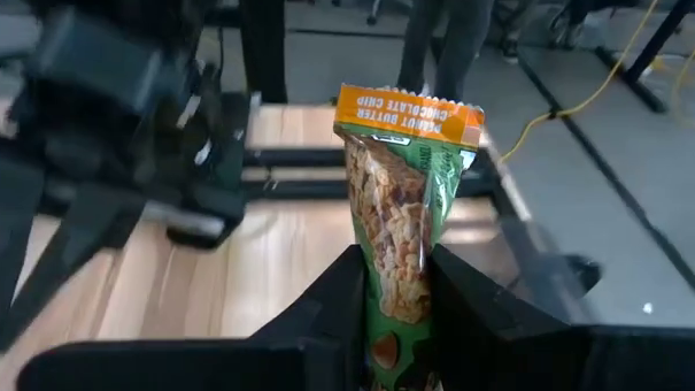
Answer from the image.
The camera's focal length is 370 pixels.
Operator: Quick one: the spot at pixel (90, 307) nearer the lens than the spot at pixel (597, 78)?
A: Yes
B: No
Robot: A: Yes
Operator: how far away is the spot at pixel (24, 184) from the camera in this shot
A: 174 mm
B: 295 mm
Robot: A: 174 mm
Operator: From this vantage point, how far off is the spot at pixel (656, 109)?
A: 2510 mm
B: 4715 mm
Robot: A: 2510 mm
